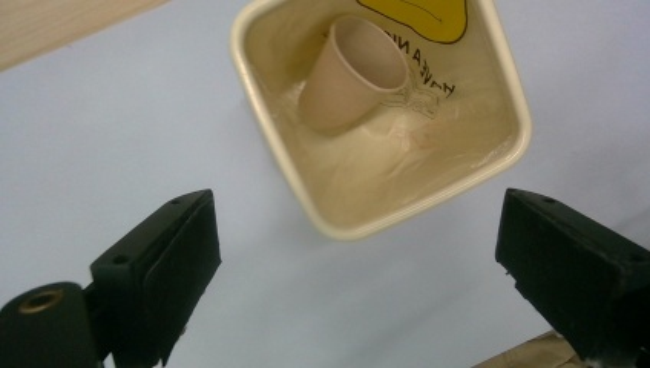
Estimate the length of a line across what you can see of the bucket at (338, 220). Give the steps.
Actual span ≈ 14.9 cm
Edges: (266, 136), (505, 40)
Apparent span = √((505 - 266)² + (136 - 40)²) = 258 px
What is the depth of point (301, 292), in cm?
36.2
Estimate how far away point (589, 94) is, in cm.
35.8
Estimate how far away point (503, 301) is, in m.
0.383
